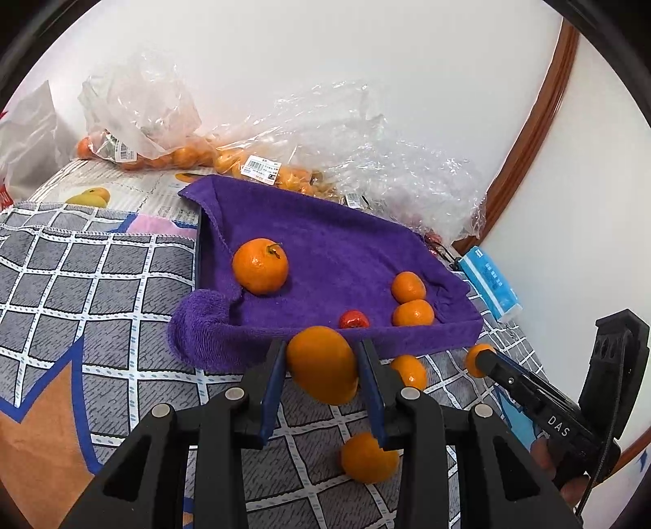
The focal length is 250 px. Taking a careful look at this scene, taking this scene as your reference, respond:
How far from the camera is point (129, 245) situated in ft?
0.533

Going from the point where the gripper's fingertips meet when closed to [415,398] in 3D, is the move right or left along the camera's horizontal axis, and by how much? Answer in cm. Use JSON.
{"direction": "right", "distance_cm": 3.2}

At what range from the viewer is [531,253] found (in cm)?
51.3

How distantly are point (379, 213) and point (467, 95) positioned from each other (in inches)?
16.19

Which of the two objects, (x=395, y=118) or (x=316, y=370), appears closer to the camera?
(x=316, y=370)

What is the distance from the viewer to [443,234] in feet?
1.744

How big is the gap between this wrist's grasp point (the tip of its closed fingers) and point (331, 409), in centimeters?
5.3

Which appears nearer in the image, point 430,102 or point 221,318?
point 221,318

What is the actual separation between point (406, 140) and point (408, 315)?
436 millimetres

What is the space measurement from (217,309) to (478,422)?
0.130 m

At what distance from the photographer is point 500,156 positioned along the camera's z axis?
0.531 m

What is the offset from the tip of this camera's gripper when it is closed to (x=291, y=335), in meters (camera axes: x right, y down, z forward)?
(-0.016, -0.005, 0.006)

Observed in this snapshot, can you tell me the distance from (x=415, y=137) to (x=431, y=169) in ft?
0.613

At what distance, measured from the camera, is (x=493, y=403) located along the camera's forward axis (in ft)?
0.710

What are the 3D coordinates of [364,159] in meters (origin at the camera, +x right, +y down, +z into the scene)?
(0.075, -0.213, 0.389)

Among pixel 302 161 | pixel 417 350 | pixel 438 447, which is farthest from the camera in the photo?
pixel 302 161

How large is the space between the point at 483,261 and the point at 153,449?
54.1 centimetres

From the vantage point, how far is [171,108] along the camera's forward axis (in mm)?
198

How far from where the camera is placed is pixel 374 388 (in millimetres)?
83

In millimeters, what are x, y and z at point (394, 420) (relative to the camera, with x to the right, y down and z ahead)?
(23, 44, 69)

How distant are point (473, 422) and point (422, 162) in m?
0.396

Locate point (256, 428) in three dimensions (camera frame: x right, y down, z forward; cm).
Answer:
(-2.0, 4.4, 6.5)

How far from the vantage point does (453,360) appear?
24.9cm

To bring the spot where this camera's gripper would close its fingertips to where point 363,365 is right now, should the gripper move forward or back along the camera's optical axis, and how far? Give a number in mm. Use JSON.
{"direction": "back", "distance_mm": 31}

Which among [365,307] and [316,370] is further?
[365,307]

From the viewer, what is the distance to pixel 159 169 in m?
0.269

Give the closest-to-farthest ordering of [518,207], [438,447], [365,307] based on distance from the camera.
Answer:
[438,447] < [365,307] < [518,207]
